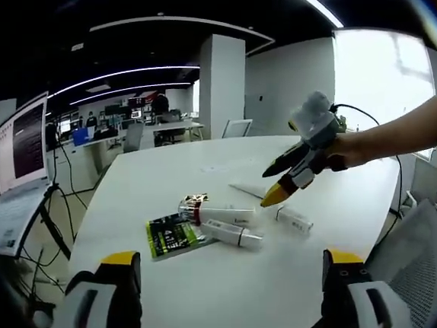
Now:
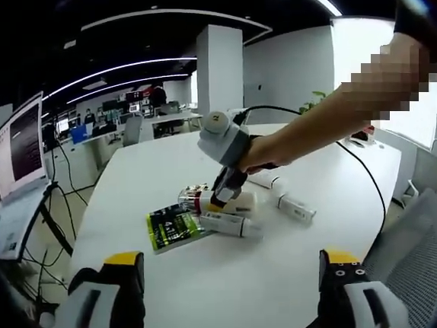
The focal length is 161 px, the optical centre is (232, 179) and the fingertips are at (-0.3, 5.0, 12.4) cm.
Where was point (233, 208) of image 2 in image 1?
[232, 219]
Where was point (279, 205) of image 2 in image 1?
[277, 218]
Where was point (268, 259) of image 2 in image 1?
[267, 268]
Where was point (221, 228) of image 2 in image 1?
[221, 236]
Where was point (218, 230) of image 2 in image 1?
[217, 238]
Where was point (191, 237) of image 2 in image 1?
[190, 246]
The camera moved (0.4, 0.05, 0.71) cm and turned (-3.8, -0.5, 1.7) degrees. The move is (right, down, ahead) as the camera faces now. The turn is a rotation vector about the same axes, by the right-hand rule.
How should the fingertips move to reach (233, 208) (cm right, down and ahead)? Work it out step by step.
Match in image 1: (232, 219)
Lens distortion: small
With the camera's turn undone = (232, 219) rotated by (3.8, 0.5, -1.7) degrees = (234, 208)
Disparity in x = 234 - 233 = 1 px, too small to triangulate
Depth by eye: about 32.4 cm
Right of the camera = (x - centre x) * depth / focal length = (233 - 232) * 32.4 / 161 = 0.2 cm
Down from the camera = (y - centre y) * depth / focal length = (208 - 179) * 32.4 / 161 = 5.8 cm
From the fingertips = (right, down, depth) - fingertips = (0.2, 5.8, 32.4) - (-0.3, 5.0, 12.4) = (0.5, 0.8, 20.0) cm
Is that point where the fingertips would close? no
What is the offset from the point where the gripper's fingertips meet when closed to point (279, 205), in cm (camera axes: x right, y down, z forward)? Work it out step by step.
Match in image 1: (277, 218)
Lens distortion: small
With the camera's turn undone = (277, 218) rotated by (3.8, 0.5, -1.7) degrees = (279, 206)
Disparity in y = 206 - 205 = 1 px, too small to triangulate
Depth by eye: about 35.2 cm
Right of the camera: about 10.5 cm
Down from the camera: about 5.9 cm
From the fingertips = (right, down, depth) - fingertips = (10.5, 5.9, 35.2) - (-0.3, 5.0, 12.4) = (10.8, 0.9, 22.8) cm
Is that point where the fingertips would close? no
